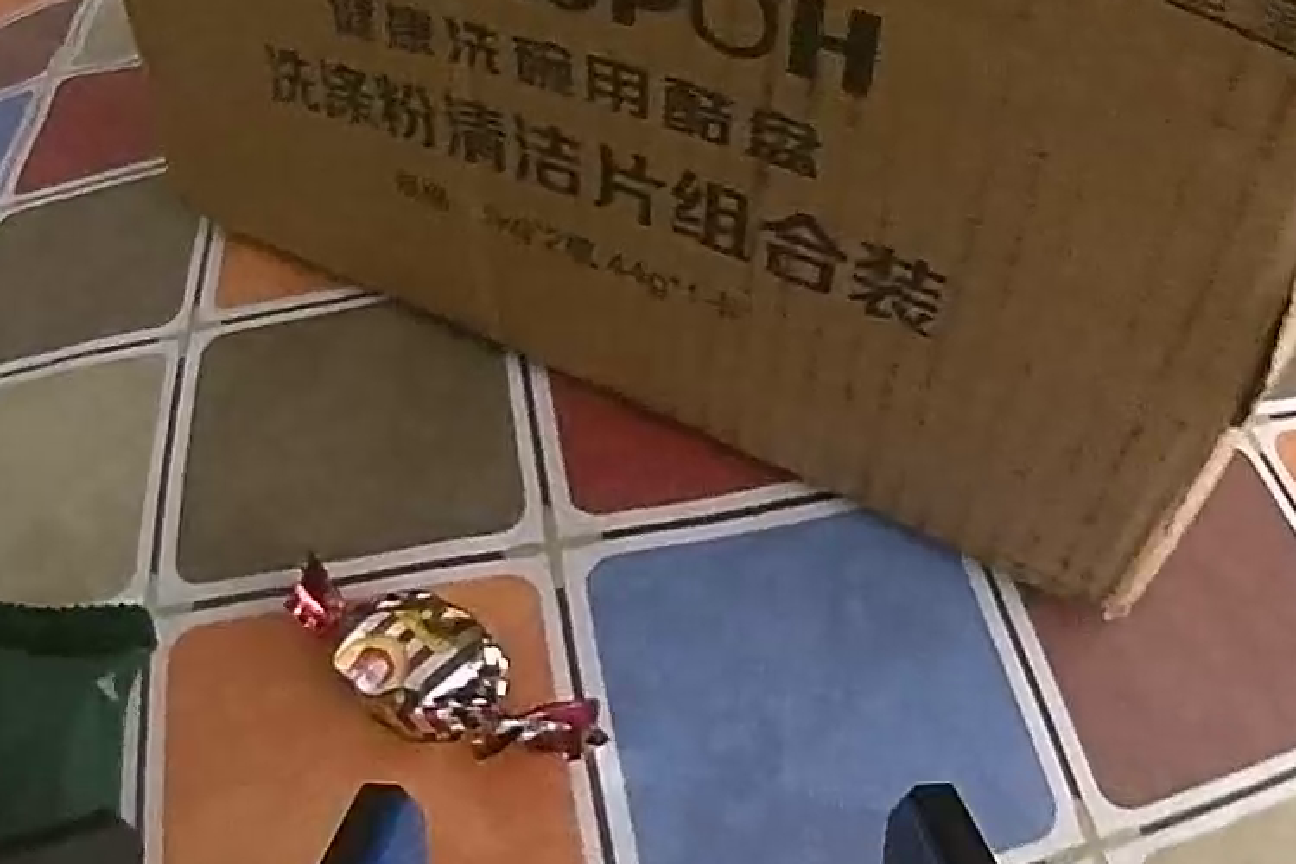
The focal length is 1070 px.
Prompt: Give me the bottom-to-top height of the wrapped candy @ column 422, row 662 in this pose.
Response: 0.018 m

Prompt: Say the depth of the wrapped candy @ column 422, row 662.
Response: 0.152 m

